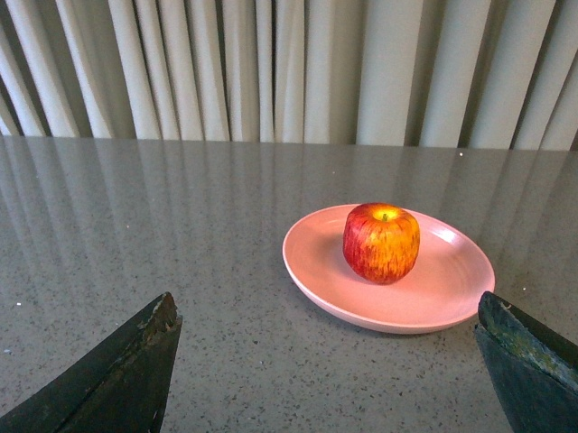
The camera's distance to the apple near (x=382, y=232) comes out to 30.8cm.
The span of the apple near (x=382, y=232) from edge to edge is 6.6cm.
